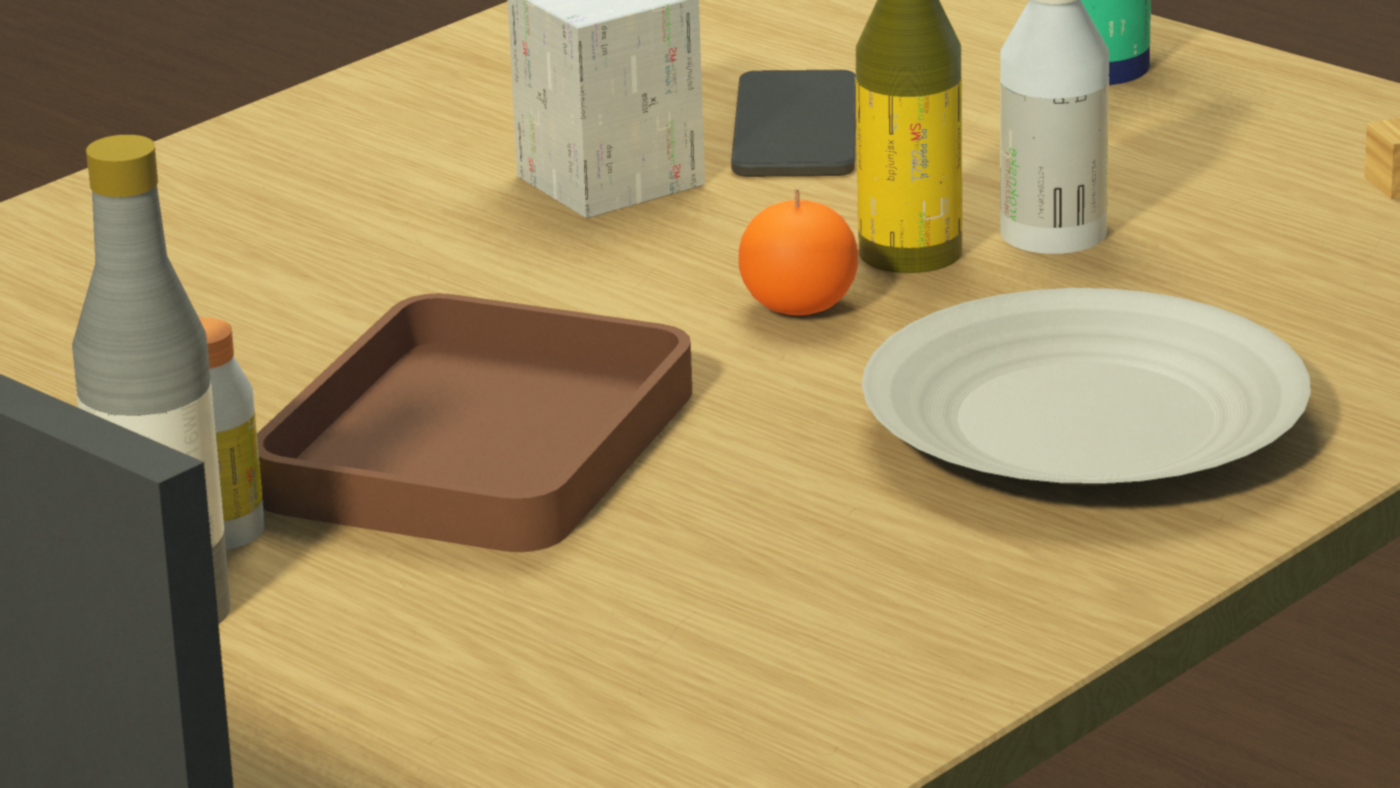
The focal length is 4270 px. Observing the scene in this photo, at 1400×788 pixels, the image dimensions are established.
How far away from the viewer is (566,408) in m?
2.141

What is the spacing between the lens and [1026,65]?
226.0 cm

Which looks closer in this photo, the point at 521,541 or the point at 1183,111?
the point at 521,541

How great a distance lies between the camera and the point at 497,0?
457.6cm

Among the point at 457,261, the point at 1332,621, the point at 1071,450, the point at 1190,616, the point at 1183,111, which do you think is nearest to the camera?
the point at 1190,616

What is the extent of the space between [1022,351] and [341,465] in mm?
354

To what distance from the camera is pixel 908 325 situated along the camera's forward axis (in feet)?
7.112

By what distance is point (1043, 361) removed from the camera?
2169mm

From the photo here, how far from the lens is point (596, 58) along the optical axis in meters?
2.325

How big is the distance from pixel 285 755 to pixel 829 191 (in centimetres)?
65.1

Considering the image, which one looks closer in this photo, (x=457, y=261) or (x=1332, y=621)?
(x=457, y=261)

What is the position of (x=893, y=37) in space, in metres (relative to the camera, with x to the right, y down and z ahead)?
(0.101, -0.186, 2.232)

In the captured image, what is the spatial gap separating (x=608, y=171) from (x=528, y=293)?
11.5cm

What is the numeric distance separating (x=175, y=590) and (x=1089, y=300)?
0.858 m

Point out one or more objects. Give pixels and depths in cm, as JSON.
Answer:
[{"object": "plate", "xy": [1086, 385], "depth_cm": 214.5}]

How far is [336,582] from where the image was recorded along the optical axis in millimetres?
1990

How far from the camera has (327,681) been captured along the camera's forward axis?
1907mm

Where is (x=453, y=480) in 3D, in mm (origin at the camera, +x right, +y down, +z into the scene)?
(-120, 42, 2074)
